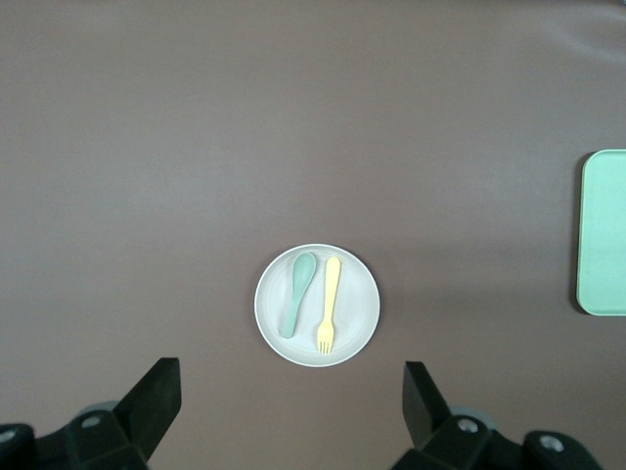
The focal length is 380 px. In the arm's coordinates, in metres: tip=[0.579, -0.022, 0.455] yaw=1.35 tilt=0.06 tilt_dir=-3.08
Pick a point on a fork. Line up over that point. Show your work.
Fork: pixel (334, 264)
Spot straight below the gripper: (315, 270)
Offset right in the image ≈ 0.031 m
Offset up in the image ≈ 0.008 m
Image right, in the arm's axes = (cos(yaw), sin(yaw)) = (cos(1.35), sin(1.35)) = (0.219, 0.976)
Image up, in the arm's axes = (-sin(yaw), cos(yaw)) = (-0.976, 0.219)
Move = offset right * image right + offset up * image up = 0.031 * (0.219, 0.976) + 0.008 * (-0.976, 0.219) = (-0.001, 0.032) m
Target = tip + move = (0.579, -0.022) + (-0.001, 0.032) = (0.578, 0.010) m
Distance to move = sqrt((-0.001)^2 + 0.032^2) = 0.032 m
Lined up to begin with (within 0.02 m)? 0.032 >= 0.02, so no
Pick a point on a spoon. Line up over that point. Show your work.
Spoon: pixel (305, 263)
Spot straight below the gripper: (315, 270)
Offset right in the image ≈ -0.015 m
Offset up in the image ≈ 0.011 m
Image right, in the arm's axes = (cos(yaw), sin(yaw)) = (cos(1.35), sin(1.35)) = (0.219, 0.976)
Image up, in the arm's axes = (-sin(yaw), cos(yaw)) = (-0.976, 0.219)
Move = offset right * image right + offset up * image up = -0.015 * (0.219, 0.976) + 0.011 * (-0.976, 0.219) = (-0.014, -0.012) m
Target = tip + move = (0.579, -0.022) + (-0.014, -0.012) = (0.565, -0.034) m
Distance to move = sqrt((-0.014)^2 + (-0.012)^2) = 0.018 m
Lined up to begin with (within 0.02 m)? 0.018 < 0.02, so yes
